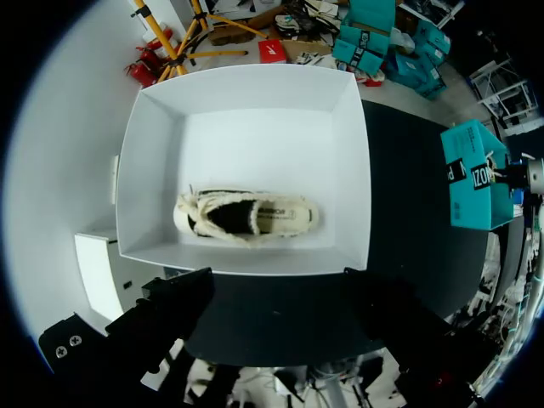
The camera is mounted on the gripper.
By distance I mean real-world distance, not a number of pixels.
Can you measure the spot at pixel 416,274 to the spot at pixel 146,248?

63.2 cm

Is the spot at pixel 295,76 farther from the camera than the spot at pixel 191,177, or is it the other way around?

The spot at pixel 191,177

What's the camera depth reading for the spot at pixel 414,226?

34.7 cm

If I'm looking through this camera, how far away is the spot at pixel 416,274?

34.7 cm

